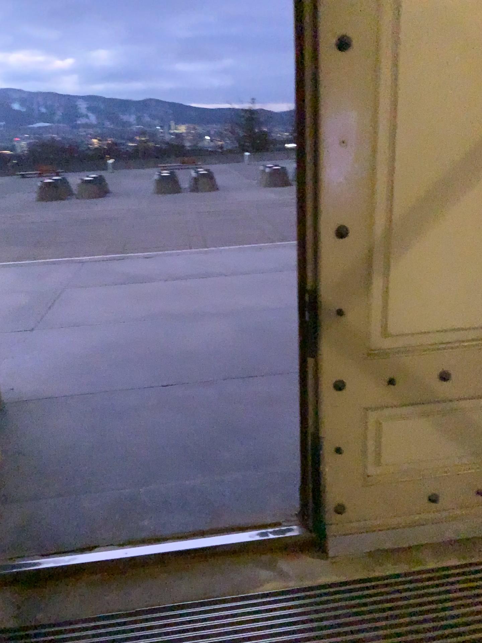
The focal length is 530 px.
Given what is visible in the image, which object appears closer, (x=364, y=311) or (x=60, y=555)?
(x=364, y=311)

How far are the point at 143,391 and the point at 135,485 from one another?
998 mm

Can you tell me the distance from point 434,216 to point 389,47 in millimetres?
511

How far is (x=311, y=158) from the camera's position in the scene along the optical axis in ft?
5.31

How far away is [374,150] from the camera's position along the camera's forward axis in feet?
5.23

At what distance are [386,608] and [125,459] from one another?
4.51 feet

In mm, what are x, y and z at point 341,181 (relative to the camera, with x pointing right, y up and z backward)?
(303, 399, -1591)

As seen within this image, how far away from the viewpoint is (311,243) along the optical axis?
1.66 meters

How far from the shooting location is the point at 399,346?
180 centimetres

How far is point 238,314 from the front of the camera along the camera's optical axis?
4.65m

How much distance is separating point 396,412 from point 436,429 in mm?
184

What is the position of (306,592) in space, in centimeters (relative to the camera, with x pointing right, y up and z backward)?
(23, -97, -186)

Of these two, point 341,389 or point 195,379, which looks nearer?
point 341,389

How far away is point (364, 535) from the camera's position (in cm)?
200

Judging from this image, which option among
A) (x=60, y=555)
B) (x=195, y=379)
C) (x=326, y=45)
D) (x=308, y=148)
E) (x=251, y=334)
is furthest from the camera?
(x=251, y=334)

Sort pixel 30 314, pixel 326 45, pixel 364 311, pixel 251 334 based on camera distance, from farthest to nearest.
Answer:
1. pixel 30 314
2. pixel 251 334
3. pixel 364 311
4. pixel 326 45

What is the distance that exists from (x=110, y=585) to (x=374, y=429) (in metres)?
1.10

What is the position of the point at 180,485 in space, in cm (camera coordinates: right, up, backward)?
(-27, -77, -240)

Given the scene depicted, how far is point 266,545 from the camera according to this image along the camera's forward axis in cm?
205

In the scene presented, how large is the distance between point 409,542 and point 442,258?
1.09 metres

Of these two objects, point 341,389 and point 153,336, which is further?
point 153,336

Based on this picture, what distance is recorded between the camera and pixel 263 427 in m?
2.86

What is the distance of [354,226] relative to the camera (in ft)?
5.41
